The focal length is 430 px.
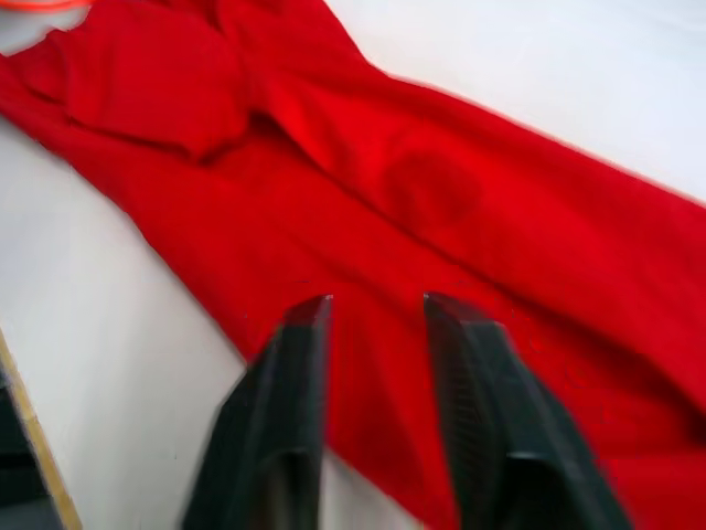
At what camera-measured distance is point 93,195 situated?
21.3 centimetres

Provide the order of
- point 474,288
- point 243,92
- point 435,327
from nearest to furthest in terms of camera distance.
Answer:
point 435,327
point 474,288
point 243,92

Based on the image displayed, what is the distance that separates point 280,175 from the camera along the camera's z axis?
21.1 centimetres

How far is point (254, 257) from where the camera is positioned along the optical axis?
0.576ft

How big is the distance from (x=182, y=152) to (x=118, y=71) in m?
0.077

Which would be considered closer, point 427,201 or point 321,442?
point 321,442

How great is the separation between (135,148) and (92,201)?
0.034 meters

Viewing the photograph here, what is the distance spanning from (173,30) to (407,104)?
15.7 centimetres

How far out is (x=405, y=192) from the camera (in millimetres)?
192

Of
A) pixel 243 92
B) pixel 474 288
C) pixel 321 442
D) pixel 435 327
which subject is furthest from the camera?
pixel 243 92

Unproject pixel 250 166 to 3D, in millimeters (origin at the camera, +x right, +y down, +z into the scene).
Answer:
(-52, -48, 217)

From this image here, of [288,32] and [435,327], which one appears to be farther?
[288,32]

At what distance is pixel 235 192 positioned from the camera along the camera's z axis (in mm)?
199

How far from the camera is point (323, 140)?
8.34 inches

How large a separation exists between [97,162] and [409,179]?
15.3 centimetres

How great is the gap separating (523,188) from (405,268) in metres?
0.066

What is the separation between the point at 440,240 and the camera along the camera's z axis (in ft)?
0.585

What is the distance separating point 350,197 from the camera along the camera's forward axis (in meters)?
0.200

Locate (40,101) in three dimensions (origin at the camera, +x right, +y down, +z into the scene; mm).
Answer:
(-183, -93, 248)

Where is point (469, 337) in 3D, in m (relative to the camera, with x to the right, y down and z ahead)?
(0.019, 0.012, 0.071)

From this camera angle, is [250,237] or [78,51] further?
[78,51]

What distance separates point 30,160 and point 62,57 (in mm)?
75

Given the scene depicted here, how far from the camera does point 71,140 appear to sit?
8.61 inches
